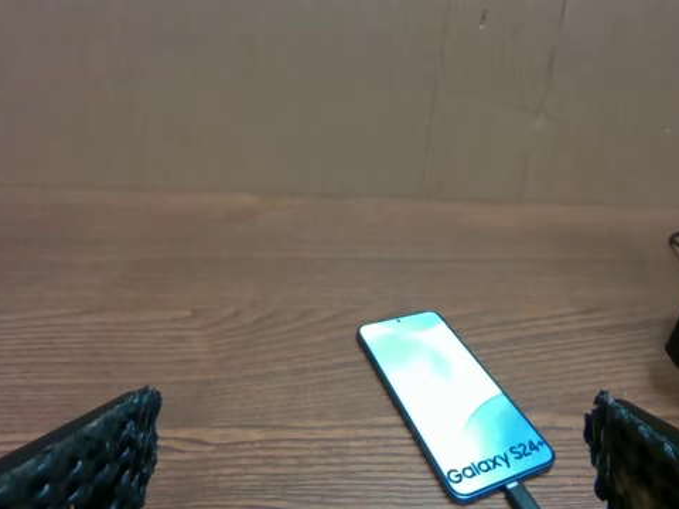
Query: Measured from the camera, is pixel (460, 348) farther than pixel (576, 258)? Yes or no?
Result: no
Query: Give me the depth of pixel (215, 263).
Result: 462 mm
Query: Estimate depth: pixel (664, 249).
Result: 525 mm
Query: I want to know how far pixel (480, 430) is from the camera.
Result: 285 mm
